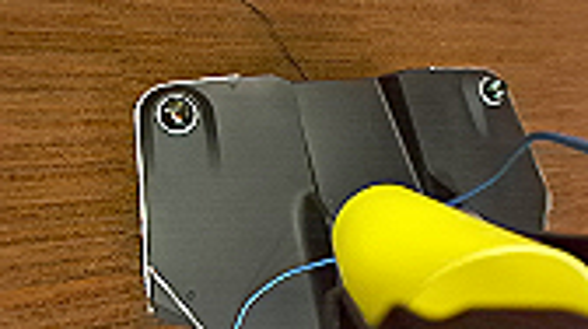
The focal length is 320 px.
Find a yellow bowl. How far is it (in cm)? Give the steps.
Location: (446, 253)
Edges: (338, 257), (547, 246)
Span in pixels = √((547 − 338)² + (257 − 246)²) = 209 px
Physical span ≈ 8.9 cm
Depth = focal length × physical span ÷ span in pixels = 320 × 8.9 ÷ 209 = 13.6 cm
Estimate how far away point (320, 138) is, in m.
0.506
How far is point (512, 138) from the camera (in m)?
0.567
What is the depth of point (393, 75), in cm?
55.3
